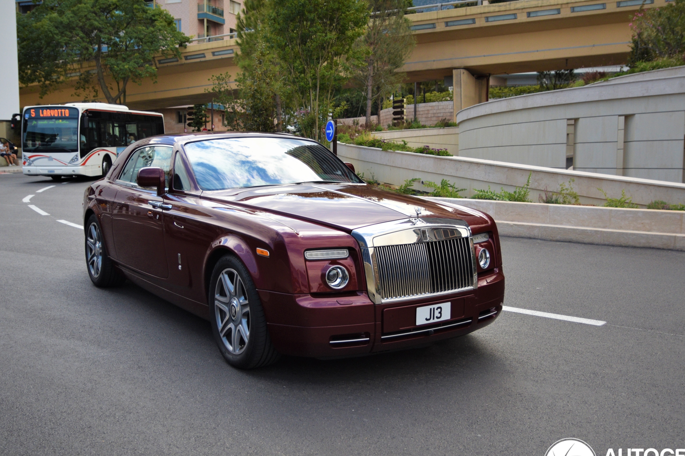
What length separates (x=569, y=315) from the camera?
19.5ft

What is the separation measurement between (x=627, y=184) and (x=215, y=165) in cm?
1026

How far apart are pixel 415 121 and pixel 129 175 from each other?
38104mm

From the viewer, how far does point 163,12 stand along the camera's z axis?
51938mm

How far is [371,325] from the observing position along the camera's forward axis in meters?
3.95

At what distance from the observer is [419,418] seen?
12.1 ft

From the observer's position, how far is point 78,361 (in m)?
4.69

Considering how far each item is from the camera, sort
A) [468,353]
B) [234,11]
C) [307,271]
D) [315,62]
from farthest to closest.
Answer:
1. [234,11]
2. [315,62]
3. [468,353]
4. [307,271]

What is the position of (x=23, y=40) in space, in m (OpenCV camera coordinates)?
(-23.62, -13.87, 48.85)

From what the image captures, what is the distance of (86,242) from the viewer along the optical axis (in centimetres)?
737

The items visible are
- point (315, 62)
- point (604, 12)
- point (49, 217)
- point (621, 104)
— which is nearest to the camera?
point (49, 217)

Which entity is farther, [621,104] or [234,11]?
[234,11]

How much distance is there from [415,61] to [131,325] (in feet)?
127

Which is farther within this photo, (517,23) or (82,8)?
(82,8)

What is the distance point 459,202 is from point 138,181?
7862mm

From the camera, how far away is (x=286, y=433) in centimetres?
352

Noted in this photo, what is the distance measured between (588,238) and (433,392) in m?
7.32

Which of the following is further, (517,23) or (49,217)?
(517,23)

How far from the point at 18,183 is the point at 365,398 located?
24967mm

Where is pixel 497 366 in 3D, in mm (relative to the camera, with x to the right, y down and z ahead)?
(1076, 958, 4546)

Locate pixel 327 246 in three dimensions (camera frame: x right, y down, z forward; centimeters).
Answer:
(-9, 11, 399)

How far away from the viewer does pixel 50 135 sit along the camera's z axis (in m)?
26.7

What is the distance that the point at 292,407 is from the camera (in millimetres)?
3859
